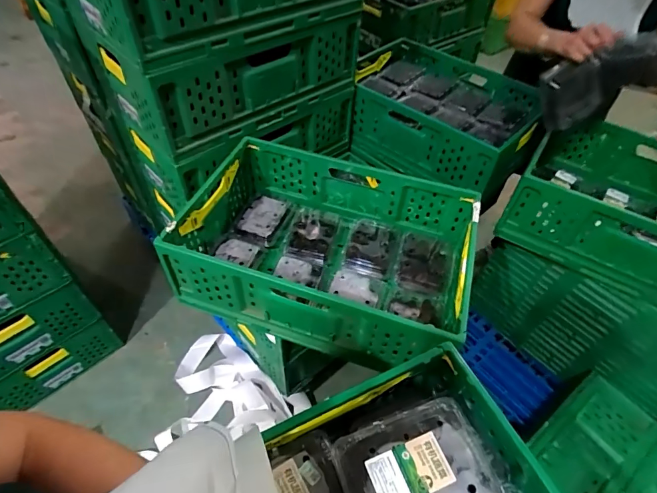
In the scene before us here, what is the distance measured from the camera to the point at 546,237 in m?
0.99

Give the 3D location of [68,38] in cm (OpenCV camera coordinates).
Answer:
(-64.6, -51.7, 95.4)

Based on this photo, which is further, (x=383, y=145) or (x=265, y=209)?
(x=383, y=145)

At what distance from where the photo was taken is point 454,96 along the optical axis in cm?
125.3

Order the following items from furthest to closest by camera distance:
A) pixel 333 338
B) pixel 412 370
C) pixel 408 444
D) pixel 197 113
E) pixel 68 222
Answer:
pixel 68 222
pixel 197 113
pixel 333 338
pixel 412 370
pixel 408 444

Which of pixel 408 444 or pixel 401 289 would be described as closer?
pixel 408 444

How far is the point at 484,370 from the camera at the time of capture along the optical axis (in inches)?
48.39

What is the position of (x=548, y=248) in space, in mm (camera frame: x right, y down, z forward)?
(577, 6, 1006)

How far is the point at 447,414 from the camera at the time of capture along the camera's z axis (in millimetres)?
484

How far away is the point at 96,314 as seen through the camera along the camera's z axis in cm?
116.9

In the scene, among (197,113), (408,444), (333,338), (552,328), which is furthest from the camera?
(552,328)

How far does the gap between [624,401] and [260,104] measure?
1217 mm

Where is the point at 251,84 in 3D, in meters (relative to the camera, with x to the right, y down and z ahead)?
(-0.175, -0.371, 0.879)

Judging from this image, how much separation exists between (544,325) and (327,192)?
30.64 inches

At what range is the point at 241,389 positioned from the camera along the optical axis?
123.5cm

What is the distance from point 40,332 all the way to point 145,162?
21.94 inches

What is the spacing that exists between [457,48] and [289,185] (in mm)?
1182

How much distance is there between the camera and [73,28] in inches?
34.89

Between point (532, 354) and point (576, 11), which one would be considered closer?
point (576, 11)

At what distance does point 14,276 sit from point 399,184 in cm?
95.7

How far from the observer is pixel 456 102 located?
49.91 inches

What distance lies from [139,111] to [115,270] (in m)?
1.00

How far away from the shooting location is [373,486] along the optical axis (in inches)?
16.53
